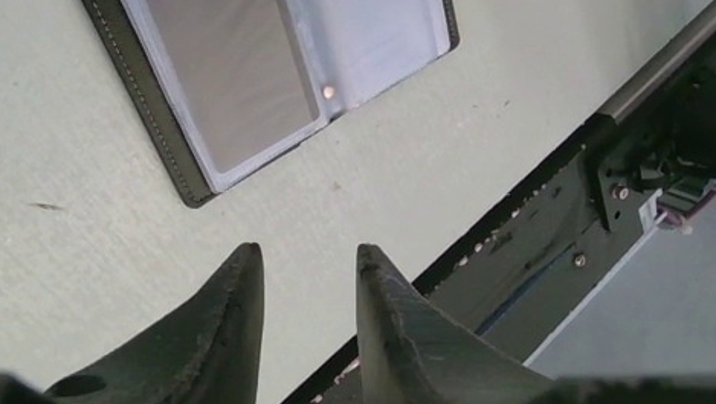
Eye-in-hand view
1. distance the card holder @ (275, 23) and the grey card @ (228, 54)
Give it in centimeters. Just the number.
2.4
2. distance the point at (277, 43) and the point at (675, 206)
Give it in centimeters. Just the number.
39.1
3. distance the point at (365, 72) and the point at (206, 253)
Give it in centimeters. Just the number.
10.8
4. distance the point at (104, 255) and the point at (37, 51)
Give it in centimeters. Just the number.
8.6
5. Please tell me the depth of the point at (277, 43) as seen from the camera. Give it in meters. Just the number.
0.263
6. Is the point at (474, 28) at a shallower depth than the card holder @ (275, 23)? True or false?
false
